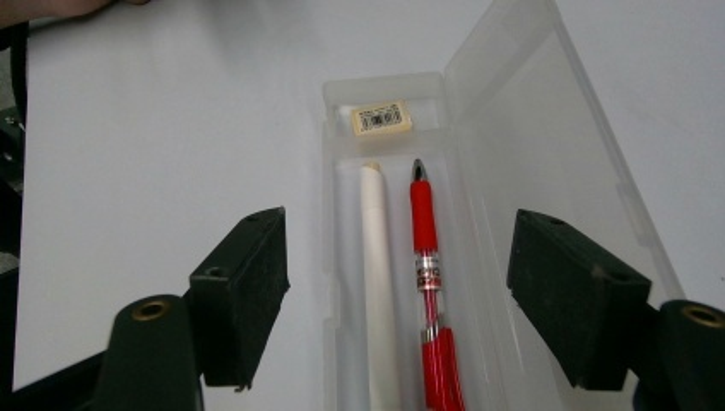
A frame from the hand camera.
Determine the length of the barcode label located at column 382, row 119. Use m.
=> 0.033
